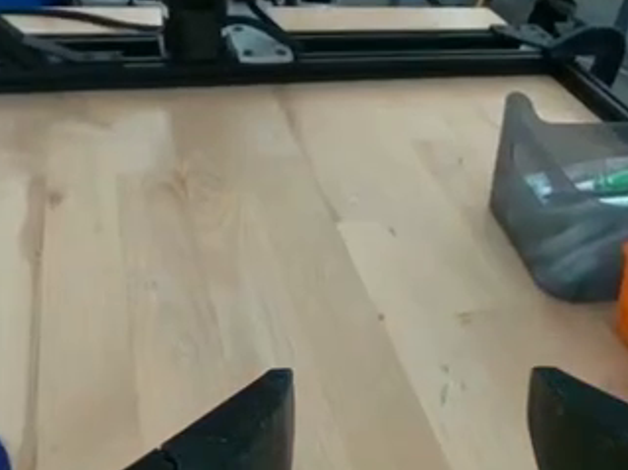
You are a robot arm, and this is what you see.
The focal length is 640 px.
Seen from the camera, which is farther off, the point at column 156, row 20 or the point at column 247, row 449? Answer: the point at column 156, row 20
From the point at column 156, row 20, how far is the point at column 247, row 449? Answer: roughly 26.1 inches
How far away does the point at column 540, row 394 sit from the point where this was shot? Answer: roughly 3.8 inches
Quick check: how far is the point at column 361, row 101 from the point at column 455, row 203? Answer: roughly 6.4 inches
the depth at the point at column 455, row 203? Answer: roughly 18.7 inches
